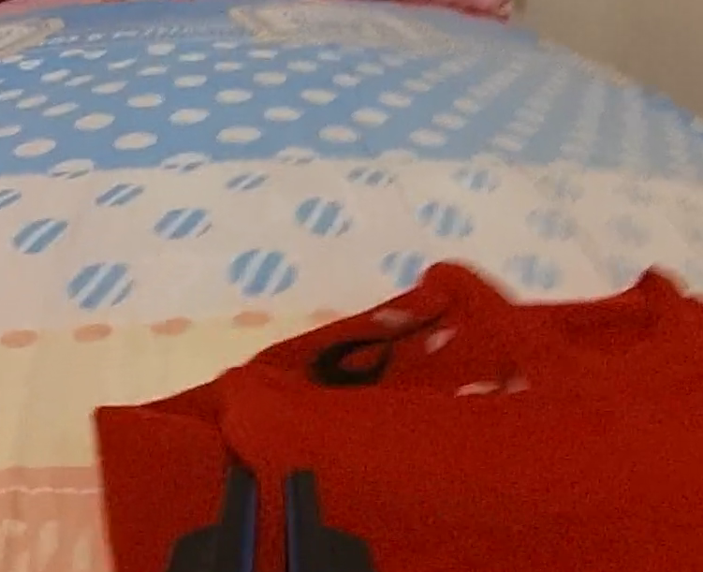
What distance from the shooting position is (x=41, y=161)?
1.116 feet

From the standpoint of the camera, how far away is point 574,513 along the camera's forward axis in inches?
6.76

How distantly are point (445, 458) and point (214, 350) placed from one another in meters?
0.098

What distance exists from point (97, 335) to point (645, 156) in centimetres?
52.7

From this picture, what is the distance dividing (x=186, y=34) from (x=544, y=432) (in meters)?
0.659

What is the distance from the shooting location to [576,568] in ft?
0.510

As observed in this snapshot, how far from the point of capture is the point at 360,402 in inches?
7.78

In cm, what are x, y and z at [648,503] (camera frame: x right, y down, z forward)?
(11.2, 7.6, 18.0)

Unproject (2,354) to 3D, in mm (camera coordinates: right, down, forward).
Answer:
(-139, 26, 198)

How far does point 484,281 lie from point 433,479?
0.331 feet

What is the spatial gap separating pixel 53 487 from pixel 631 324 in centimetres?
26.8

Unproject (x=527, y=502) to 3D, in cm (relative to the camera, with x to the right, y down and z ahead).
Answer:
(6.0, 6.9, 17.3)

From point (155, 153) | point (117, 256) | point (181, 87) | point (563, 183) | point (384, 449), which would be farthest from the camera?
point (181, 87)

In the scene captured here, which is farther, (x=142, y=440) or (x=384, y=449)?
(x=384, y=449)

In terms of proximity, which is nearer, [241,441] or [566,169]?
[241,441]

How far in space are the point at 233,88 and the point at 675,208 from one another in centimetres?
39.5

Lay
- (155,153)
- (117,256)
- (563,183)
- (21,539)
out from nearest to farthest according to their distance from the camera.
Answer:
(21,539)
(117,256)
(155,153)
(563,183)

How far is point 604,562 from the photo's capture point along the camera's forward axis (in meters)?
0.158

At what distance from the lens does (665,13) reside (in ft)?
5.270

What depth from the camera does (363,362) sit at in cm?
21.2

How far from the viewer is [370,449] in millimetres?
180

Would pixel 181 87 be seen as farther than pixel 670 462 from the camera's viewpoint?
Yes

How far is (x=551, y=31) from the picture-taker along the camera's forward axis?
178.1cm
